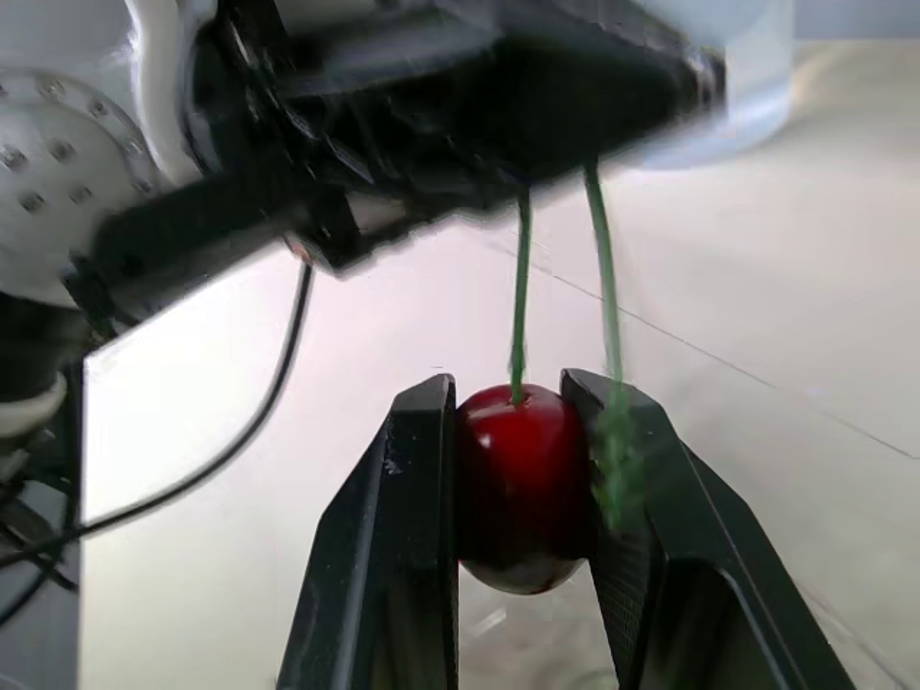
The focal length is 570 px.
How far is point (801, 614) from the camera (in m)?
0.057
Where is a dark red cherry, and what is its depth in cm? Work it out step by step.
Pixel: (521, 482)
Opposite edges: (525, 384), (525, 594)
Size in pixels = 594 − 384 = 210 px
True size ≈ 3.0 cm
Distance from the camera = focal length × true size ÷ size in pixels = 570 × 3.0 ÷ 210 = 8.1 cm
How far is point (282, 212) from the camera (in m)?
0.101
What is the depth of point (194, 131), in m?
0.105
